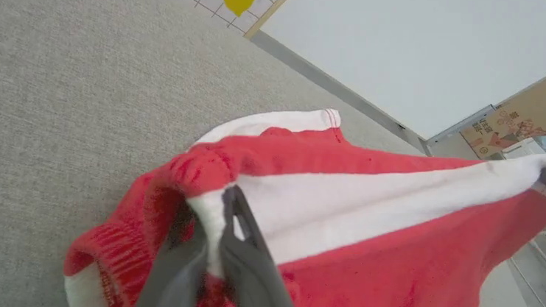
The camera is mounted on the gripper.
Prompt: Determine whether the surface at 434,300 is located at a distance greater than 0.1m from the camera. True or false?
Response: True.

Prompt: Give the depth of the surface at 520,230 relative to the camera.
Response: 0.292m.

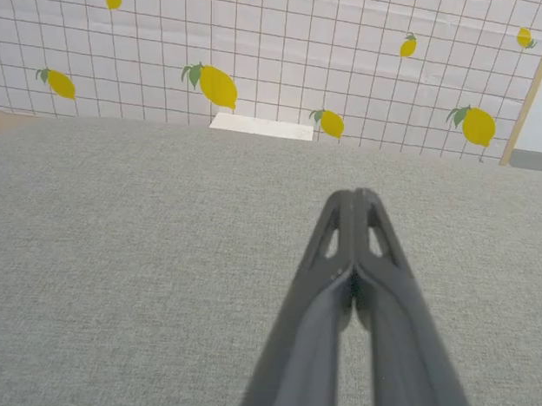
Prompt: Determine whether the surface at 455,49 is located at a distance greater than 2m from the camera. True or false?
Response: False.

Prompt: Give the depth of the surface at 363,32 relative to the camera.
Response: 0.817m.

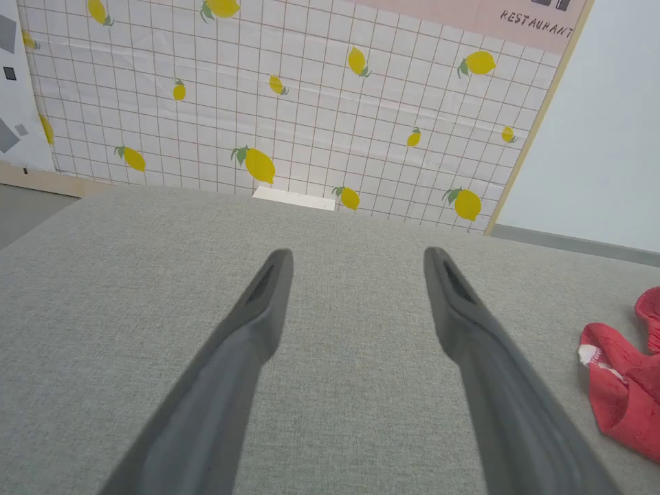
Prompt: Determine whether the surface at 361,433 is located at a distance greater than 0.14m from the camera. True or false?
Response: True.

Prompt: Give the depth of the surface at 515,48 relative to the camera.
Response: 0.718m.

